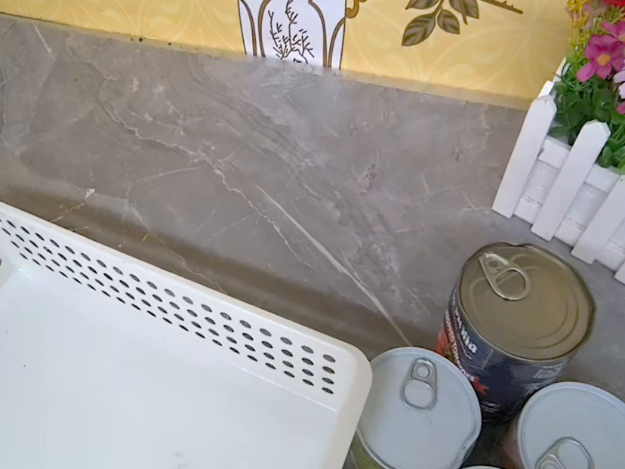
> Does a 5 centimeters opening suffice to grasp the dark can seen at [521, 303] across its width? Answer yes or no.
no
> which one closer to camera, the white perforated basket seen at [84, 394] or the dark can seen at [521, 303]?
the dark can
